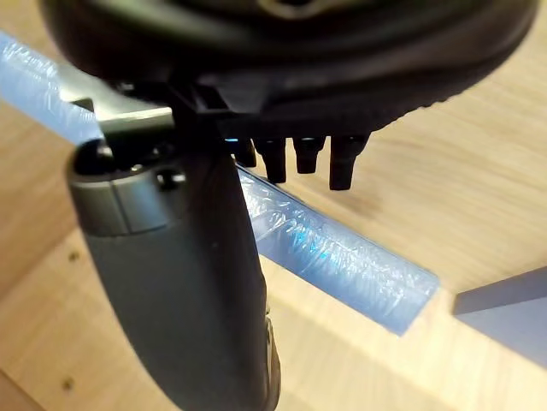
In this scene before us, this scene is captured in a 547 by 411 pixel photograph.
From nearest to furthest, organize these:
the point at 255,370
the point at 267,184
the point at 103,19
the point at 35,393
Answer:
1. the point at 103,19
2. the point at 255,370
3. the point at 267,184
4. the point at 35,393

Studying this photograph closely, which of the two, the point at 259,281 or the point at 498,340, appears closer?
the point at 259,281

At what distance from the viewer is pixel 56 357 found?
297 mm

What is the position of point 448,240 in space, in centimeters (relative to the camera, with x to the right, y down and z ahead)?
(20.2, 3.7, 31.0)

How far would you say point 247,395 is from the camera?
0.231 feet

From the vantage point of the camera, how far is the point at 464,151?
23.0 cm

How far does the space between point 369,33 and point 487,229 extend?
0.316 metres

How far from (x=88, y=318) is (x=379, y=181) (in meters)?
0.390

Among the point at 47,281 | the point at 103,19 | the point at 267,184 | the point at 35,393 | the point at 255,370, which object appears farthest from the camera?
the point at 47,281

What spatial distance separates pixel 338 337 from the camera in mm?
302

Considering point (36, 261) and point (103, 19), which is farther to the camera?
point (36, 261)

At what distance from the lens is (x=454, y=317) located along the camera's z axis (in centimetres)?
31.7

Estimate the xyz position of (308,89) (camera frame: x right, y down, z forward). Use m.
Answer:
(0.006, -0.023, 0.050)

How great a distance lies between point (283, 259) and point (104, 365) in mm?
311

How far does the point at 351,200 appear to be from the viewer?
0.342 m

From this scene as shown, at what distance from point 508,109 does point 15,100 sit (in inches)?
12.44

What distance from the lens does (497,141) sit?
0.208 m

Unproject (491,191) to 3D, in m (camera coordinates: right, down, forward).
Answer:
(0.200, -0.017, 0.244)

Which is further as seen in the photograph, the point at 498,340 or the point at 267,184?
the point at 498,340

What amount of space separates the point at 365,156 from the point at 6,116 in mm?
358

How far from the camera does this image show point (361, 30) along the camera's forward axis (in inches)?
1.55

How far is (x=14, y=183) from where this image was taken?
273 mm

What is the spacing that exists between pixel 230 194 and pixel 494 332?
38.5 cm
